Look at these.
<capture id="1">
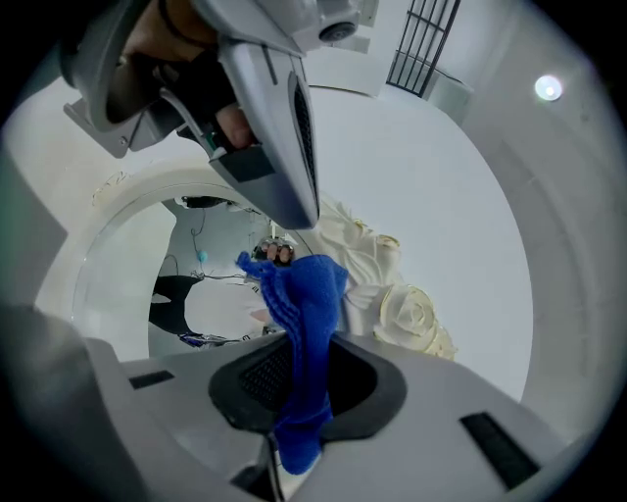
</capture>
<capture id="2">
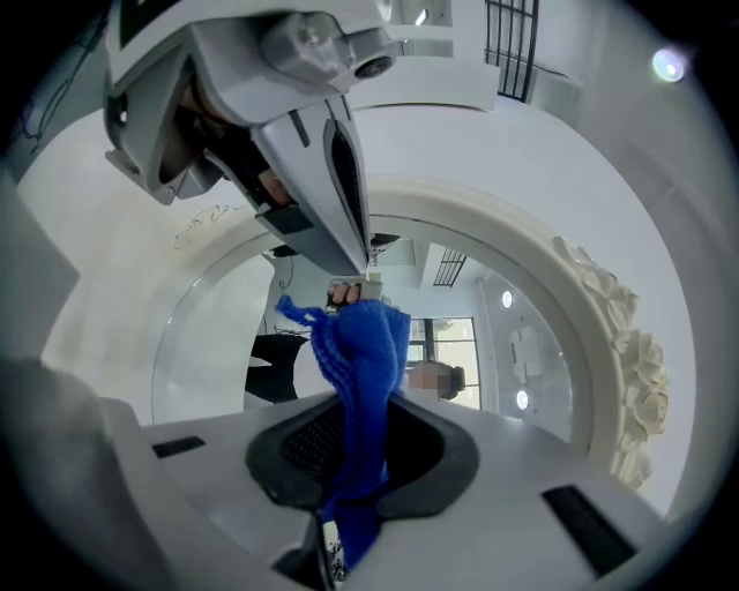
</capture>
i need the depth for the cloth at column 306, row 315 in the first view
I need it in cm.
about 8.2 centimeters

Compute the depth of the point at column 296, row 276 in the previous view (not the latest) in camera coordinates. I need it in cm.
about 9.3 centimeters

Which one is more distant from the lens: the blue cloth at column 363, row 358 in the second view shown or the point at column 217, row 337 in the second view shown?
the point at column 217, row 337 in the second view shown

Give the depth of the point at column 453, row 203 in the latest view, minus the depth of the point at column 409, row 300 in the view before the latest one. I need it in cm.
5.7 centimeters

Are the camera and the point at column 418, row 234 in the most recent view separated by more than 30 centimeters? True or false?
false

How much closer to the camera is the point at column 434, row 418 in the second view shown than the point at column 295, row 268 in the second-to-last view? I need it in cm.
3.4 centimeters

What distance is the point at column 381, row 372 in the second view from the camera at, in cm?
about 8.3 centimeters

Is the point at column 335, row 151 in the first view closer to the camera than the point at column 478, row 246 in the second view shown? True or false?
false

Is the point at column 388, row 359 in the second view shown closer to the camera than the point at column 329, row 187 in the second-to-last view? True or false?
true

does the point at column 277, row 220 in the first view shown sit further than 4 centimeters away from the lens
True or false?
true

